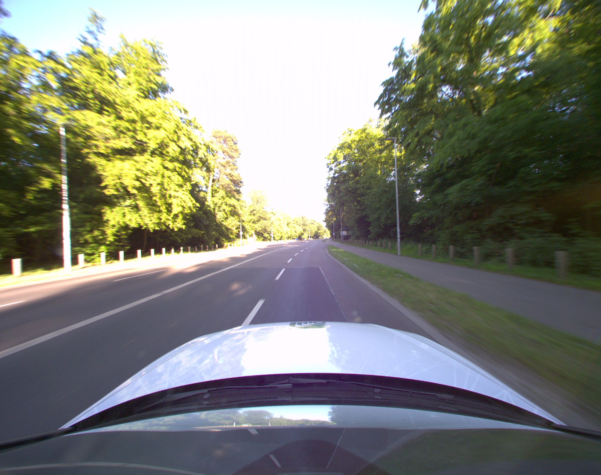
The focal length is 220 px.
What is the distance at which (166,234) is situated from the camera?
26688 mm

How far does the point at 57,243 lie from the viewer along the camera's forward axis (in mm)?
15876

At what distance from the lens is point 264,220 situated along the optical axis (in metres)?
75.2

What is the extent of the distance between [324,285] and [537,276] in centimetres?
674

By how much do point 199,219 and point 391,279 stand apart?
34.2m

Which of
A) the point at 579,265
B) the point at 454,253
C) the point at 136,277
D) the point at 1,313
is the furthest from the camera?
the point at 454,253

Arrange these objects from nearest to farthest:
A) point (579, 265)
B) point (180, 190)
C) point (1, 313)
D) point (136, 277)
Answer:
point (1, 313) → point (579, 265) → point (136, 277) → point (180, 190)

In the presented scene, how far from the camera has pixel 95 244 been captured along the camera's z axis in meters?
17.1

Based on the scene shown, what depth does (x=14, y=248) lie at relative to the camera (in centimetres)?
1217

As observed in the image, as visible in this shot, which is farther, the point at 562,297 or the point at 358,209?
the point at 358,209

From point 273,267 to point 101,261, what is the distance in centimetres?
1360

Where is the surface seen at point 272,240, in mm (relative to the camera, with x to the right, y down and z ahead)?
(-10809, 1356, 75828)

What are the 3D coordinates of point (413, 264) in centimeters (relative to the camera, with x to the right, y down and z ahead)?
(562, 142, 1165)

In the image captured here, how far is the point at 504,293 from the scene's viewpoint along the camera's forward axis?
5.60 metres

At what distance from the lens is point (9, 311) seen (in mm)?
5021

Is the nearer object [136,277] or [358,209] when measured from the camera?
[136,277]

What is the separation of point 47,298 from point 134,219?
13.4m

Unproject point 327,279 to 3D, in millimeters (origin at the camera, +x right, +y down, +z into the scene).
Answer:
(838, 1580, 8384)

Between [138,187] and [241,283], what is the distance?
1499cm

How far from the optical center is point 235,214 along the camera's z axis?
43358mm

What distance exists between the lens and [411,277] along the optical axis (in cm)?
797

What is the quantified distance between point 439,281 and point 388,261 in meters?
5.85

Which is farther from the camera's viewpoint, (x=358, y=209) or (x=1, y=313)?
(x=358, y=209)
